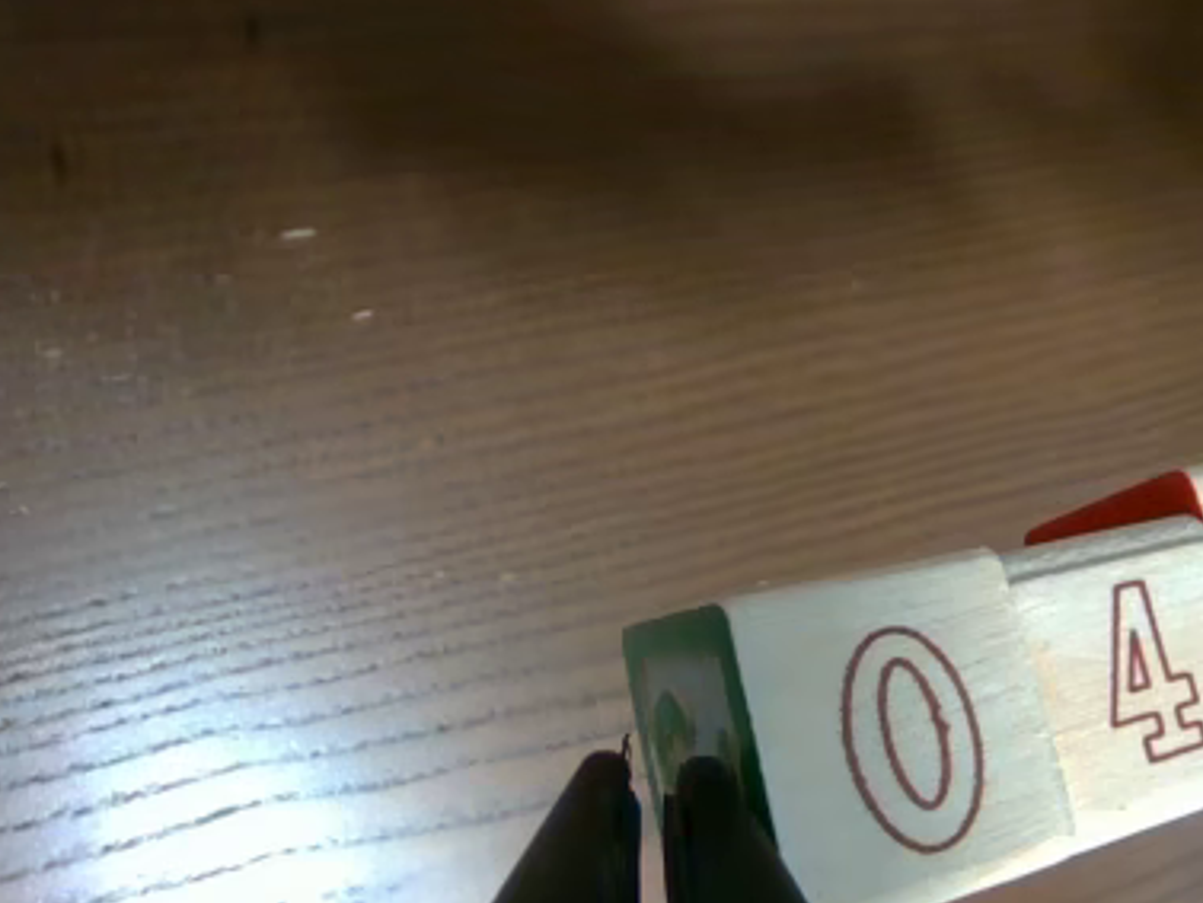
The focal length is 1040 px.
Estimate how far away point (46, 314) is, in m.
0.169
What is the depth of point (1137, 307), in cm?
27.1
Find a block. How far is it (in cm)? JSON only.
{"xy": [1128, 595], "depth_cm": 10.7}
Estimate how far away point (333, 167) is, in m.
0.184
